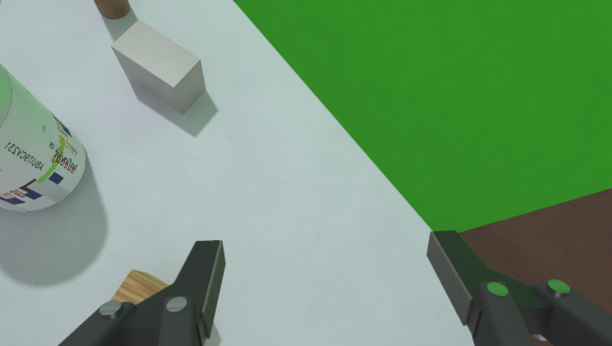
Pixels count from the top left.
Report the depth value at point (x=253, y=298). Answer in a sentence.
It's roughly 28.8 centimeters from the lens.
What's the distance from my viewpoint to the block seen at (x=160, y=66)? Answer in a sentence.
The block seen at (x=160, y=66) sits about 28.6 centimeters away.
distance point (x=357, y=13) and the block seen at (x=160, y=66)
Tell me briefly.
Roughly 47.5 centimeters.
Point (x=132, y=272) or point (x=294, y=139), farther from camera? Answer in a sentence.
The farther one is point (x=294, y=139).
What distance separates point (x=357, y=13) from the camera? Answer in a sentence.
I'd say 66.3 centimeters.
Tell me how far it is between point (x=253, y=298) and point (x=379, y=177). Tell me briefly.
Straight line: 15.2 centimeters.
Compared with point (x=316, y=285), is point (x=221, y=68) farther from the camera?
yes
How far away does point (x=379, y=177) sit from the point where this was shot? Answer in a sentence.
Point (x=379, y=177) sits about 33.8 centimeters away.
